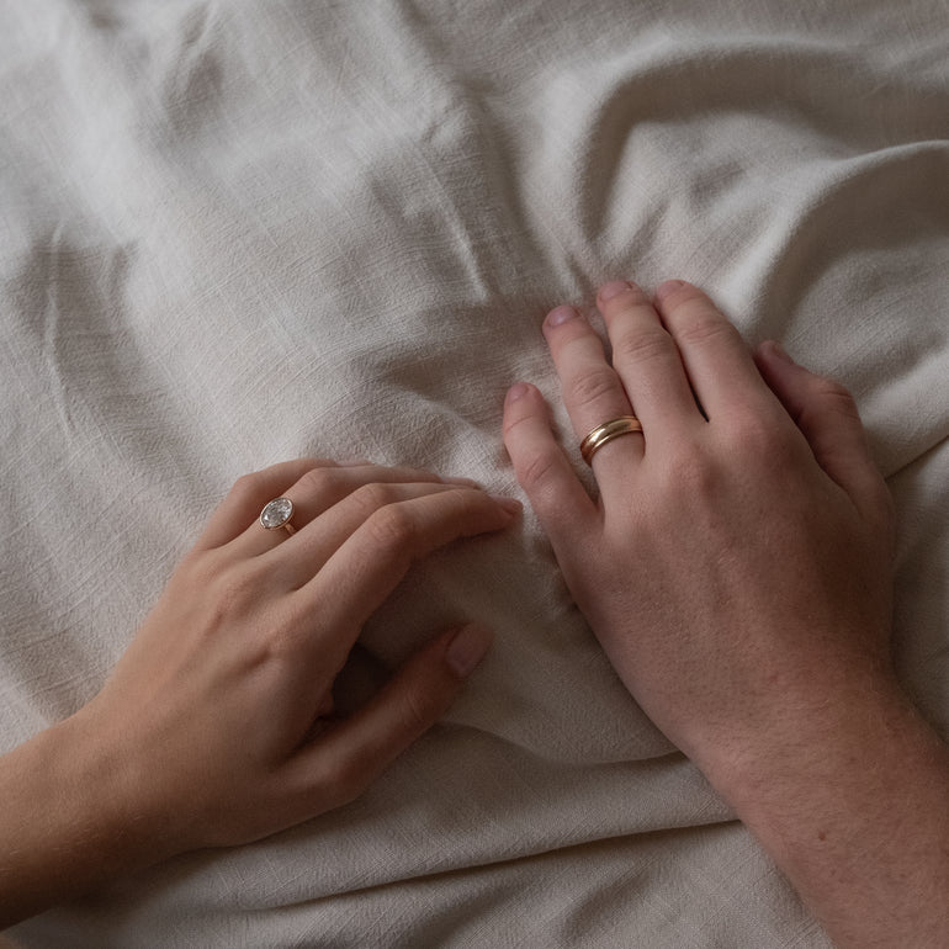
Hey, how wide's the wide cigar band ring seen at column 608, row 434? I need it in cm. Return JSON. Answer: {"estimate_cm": 0.7}
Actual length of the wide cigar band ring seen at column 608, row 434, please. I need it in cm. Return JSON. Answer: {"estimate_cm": 2.2}
